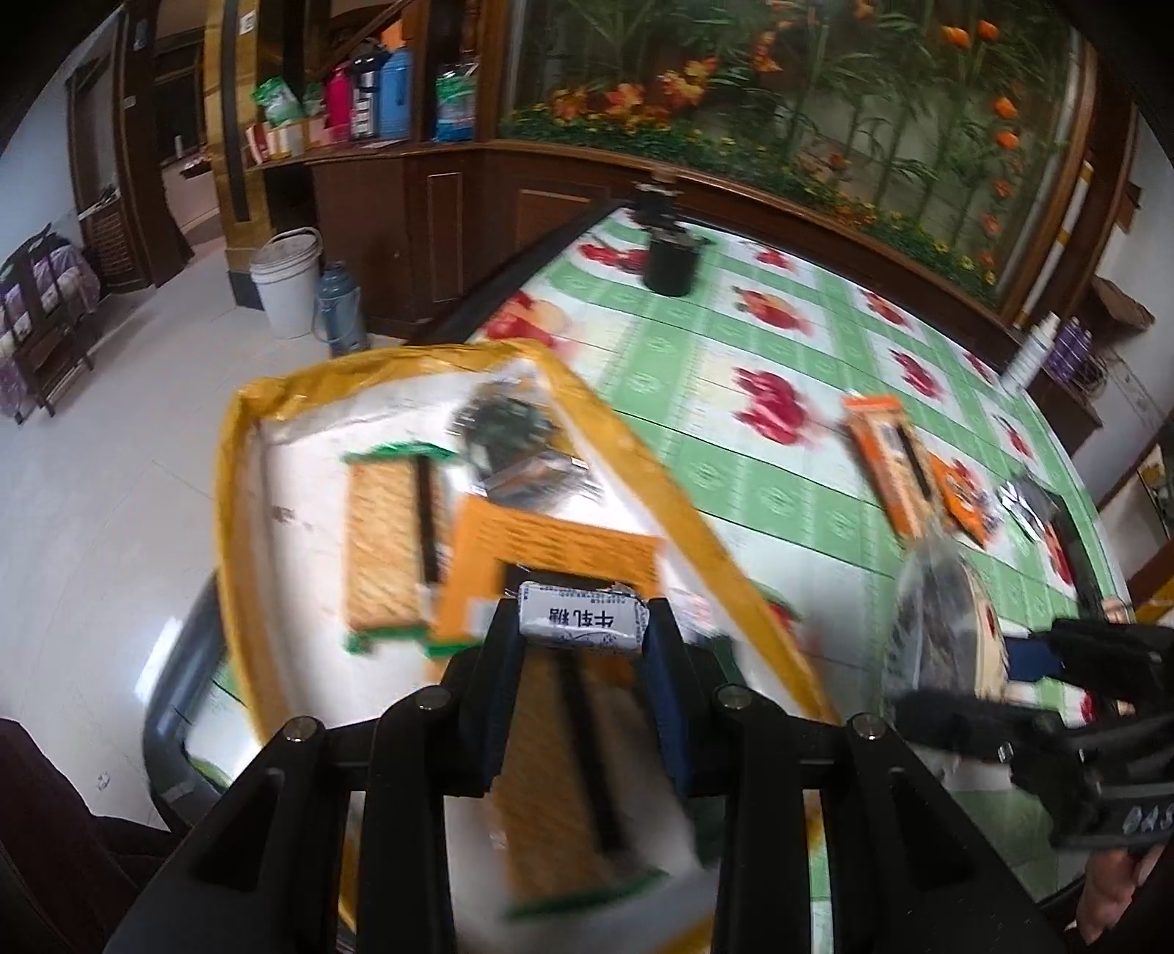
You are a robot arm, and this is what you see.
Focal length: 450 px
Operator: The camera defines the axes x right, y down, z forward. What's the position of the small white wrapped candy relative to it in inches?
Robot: (0.0, 1.3, 4.3)
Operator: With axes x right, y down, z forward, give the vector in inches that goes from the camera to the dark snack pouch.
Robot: (-1.6, -1.2, 9.0)
